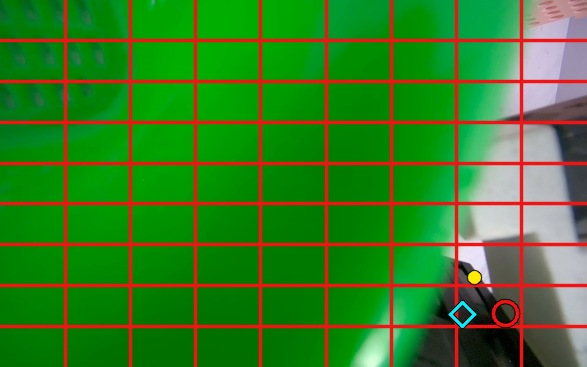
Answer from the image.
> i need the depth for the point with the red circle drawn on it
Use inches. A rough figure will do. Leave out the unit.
3
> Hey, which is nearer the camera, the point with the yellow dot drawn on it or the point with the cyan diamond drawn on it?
point with the cyan diamond drawn on it
